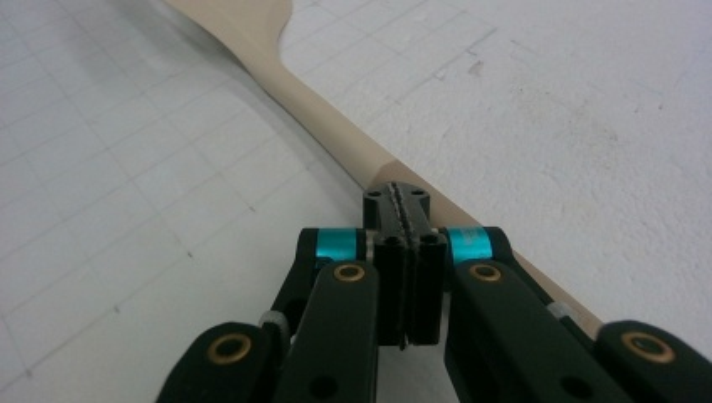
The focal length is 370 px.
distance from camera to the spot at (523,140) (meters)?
0.140 meters
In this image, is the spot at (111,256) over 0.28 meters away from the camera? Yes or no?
no
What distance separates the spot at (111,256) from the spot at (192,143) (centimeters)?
4.8 centimeters
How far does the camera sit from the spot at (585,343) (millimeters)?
58 millimeters
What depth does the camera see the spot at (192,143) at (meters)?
0.138 meters
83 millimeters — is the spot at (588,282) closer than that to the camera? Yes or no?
no
